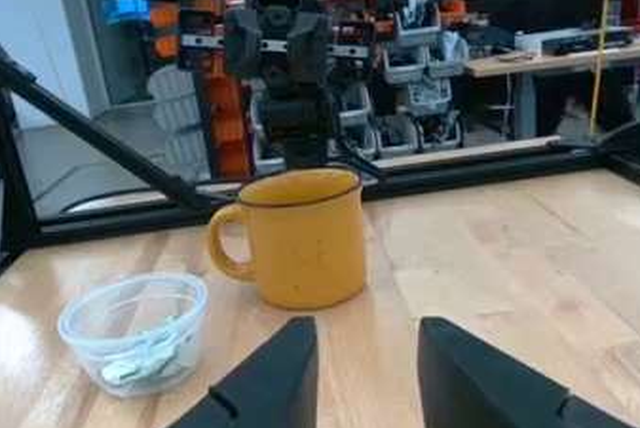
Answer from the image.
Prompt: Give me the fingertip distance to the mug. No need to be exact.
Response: approximately 36 cm

